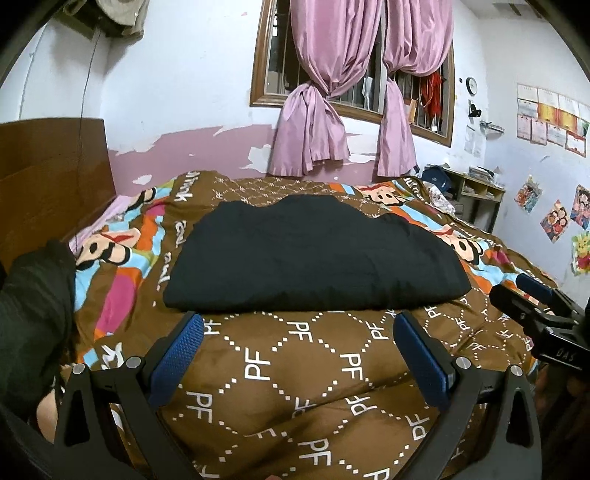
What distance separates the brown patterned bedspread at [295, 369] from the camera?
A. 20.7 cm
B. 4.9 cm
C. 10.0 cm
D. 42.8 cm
A
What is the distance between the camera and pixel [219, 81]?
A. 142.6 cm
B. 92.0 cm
B
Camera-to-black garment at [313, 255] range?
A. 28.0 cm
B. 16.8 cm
A
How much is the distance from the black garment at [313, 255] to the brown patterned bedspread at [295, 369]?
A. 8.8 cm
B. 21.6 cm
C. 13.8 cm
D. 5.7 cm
C
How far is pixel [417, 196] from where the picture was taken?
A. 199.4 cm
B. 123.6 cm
B
